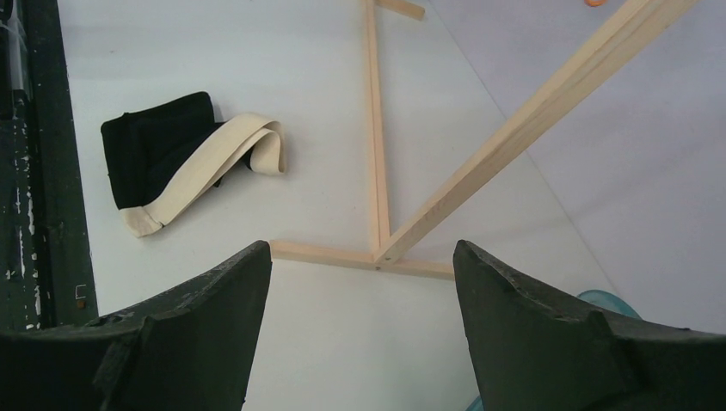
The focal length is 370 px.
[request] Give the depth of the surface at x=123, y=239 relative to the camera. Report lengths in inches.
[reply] 15.1 in, roughly.
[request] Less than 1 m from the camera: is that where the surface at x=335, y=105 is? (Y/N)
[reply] Y
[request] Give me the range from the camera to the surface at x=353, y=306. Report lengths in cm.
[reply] The surface at x=353, y=306 sits about 43.7 cm away.
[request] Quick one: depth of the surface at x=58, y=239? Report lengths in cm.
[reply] Approximately 36.6 cm.
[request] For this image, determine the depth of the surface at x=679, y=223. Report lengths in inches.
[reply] The camera is 20.8 in from the surface at x=679, y=223.
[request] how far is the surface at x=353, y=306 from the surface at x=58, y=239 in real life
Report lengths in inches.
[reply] Around 12.3 in.
